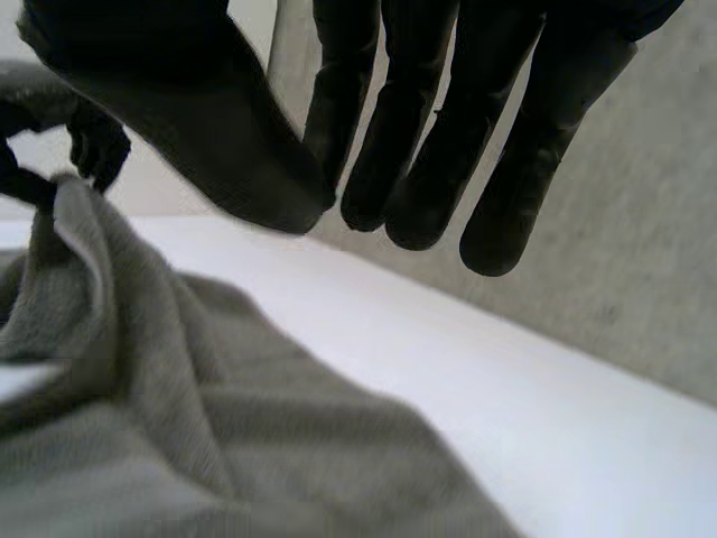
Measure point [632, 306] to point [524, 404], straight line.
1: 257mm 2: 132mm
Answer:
1
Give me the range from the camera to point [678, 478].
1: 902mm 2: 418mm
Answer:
2
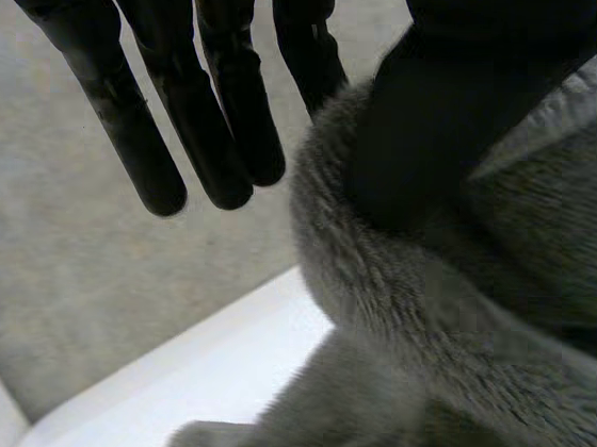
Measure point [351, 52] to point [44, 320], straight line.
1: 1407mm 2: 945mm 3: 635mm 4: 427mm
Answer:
3
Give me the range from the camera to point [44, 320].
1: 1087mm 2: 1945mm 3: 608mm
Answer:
3
